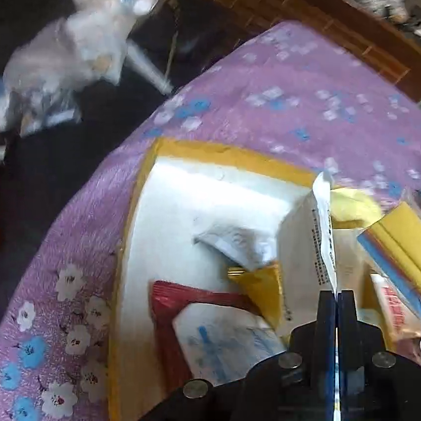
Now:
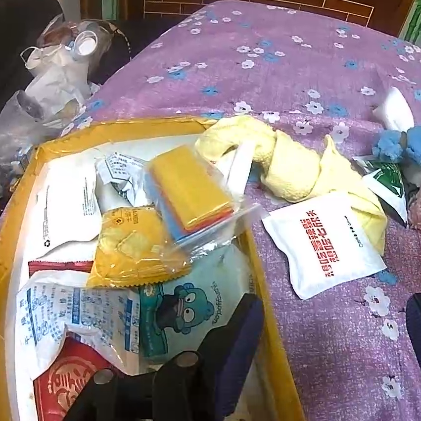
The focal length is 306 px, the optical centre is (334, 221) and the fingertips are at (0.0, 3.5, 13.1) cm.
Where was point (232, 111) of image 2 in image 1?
[324, 166]
